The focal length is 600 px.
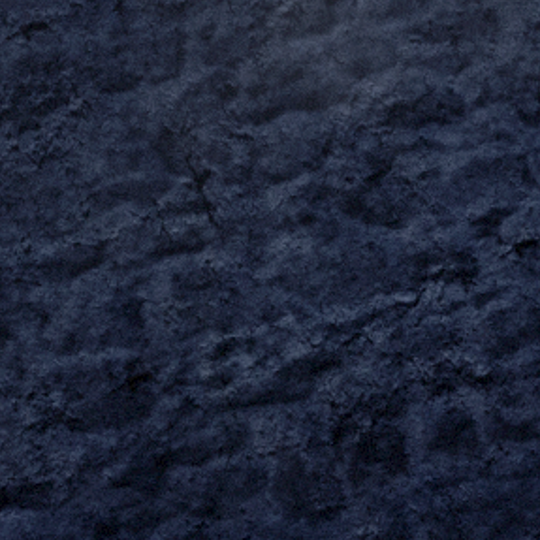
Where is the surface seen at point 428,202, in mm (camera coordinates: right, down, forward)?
(522, -232, 1956)

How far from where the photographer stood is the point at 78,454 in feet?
6.53

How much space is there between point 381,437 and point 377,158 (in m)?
0.91

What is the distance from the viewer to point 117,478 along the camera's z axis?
2011 millimetres

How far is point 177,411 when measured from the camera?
199 centimetres

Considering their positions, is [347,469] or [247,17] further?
[347,469]

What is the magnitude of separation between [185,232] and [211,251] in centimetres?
10

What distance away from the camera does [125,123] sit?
6.15 ft

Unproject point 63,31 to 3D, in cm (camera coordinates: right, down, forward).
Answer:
(-65, -76, 183)

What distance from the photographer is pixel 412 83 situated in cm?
191

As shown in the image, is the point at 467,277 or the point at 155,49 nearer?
the point at 155,49

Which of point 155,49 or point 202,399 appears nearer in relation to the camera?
point 155,49

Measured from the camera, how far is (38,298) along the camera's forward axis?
192 cm

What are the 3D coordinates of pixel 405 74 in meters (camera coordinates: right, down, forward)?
(0.45, -0.65, 1.91)

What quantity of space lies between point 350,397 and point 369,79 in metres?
1.04

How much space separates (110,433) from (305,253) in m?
0.83

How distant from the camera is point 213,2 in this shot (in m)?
1.85

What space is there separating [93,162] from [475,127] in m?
1.25

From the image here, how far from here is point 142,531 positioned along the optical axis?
2036mm

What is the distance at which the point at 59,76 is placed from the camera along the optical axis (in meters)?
1.85

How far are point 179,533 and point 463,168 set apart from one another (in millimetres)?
1481
